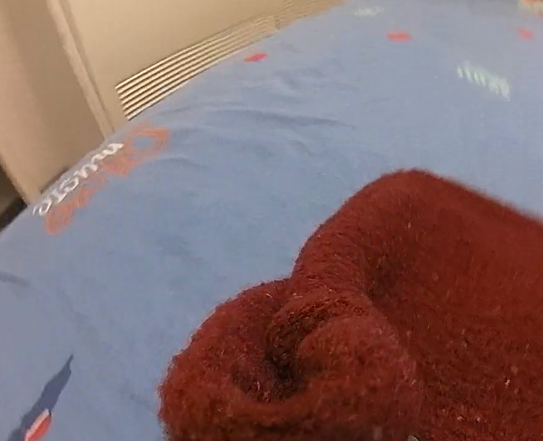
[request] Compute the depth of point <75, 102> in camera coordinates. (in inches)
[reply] It's roughly 34 inches from the lens.
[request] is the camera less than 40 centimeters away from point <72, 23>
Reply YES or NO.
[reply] NO.
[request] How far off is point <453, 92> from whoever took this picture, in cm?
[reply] It's 38 centimeters away.
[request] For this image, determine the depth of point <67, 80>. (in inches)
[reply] The camera is 32 inches from point <67, 80>.
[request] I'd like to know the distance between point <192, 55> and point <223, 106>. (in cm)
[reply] Just about 71 centimeters.
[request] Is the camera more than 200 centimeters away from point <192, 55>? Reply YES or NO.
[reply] NO.
